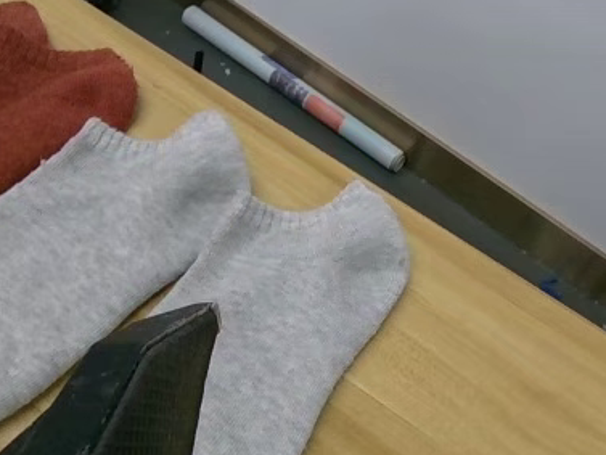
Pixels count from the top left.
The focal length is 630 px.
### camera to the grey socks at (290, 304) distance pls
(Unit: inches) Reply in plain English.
It's about 10.4 in away.

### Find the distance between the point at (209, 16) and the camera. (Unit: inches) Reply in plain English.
The point at (209, 16) sits about 55.7 in away.

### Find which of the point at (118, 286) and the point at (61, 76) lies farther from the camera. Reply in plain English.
The point at (61, 76) is the more distant one.

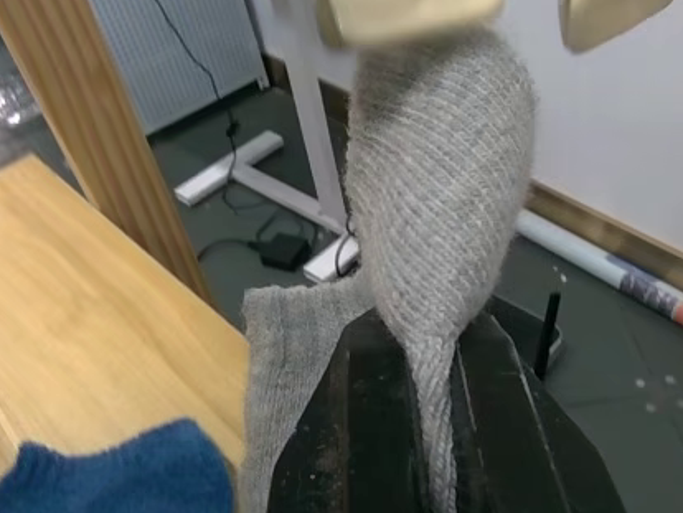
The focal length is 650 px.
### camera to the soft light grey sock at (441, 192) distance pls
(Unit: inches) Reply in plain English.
It's about 3.1 in away.

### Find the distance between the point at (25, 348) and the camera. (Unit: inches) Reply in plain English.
The point at (25, 348) sits about 12.9 in away.

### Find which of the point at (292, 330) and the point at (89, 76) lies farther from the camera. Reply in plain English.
The point at (89, 76) is the more distant one.

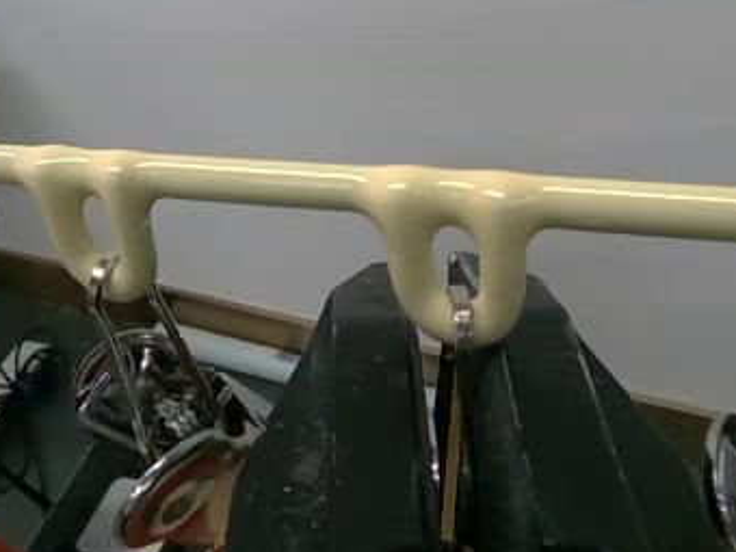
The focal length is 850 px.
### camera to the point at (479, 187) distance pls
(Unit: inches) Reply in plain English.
It's about 3.0 in away.

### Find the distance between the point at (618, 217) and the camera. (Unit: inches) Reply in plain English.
The point at (618, 217) sits about 2.8 in away.

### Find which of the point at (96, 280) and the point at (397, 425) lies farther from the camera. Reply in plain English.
The point at (96, 280) is the more distant one.

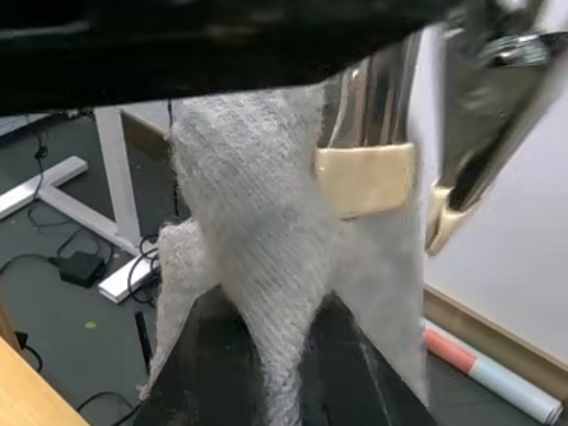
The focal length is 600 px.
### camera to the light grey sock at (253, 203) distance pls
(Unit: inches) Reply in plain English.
It's about 2.9 in away.

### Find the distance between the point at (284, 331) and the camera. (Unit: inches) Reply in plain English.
The point at (284, 331) sits about 2.7 in away.

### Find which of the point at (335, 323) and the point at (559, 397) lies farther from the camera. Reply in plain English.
The point at (559, 397) is the more distant one.

